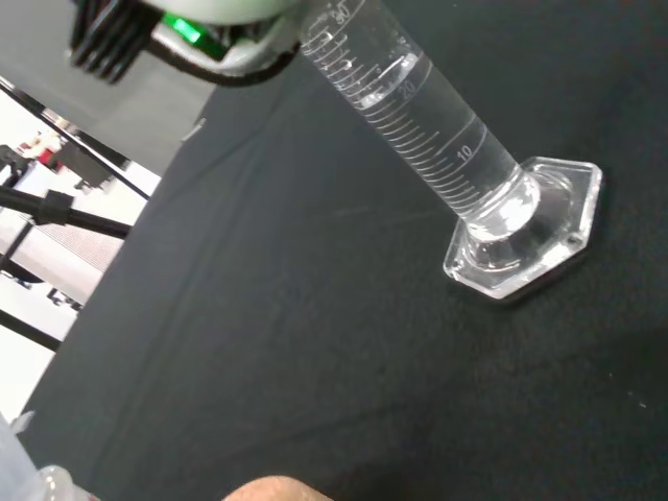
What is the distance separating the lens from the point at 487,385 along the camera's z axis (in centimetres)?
19.5

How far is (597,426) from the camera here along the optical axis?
0.528 feet

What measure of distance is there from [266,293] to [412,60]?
0.19 metres

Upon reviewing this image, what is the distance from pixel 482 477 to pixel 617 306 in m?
0.06

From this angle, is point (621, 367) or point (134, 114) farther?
point (134, 114)

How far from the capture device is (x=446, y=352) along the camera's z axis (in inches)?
8.56

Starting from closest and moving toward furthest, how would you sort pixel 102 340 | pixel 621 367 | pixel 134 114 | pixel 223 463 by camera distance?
pixel 621 367 < pixel 223 463 < pixel 102 340 < pixel 134 114

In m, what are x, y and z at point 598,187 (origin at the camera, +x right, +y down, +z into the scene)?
(0.086, -0.021, 0.211)

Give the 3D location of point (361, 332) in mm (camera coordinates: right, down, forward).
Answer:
(10, 33, 261)

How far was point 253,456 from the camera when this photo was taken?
262 millimetres

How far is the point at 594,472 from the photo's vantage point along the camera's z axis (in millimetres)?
154

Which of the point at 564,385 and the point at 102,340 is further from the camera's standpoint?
the point at 102,340

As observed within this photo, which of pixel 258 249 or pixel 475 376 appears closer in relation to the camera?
pixel 475 376

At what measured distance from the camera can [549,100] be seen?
0.27 metres

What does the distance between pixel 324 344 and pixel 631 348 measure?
0.14 meters

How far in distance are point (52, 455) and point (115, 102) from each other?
0.96 m

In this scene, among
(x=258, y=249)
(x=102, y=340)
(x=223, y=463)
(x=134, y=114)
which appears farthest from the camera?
(x=134, y=114)

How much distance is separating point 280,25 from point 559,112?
133 mm

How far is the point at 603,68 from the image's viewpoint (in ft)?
0.83

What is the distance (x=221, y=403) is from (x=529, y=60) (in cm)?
22.0

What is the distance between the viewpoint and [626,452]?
0.15 metres

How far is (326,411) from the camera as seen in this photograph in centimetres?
24.5

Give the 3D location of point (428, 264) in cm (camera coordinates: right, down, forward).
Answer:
(3.7, 0.5, 25.7)
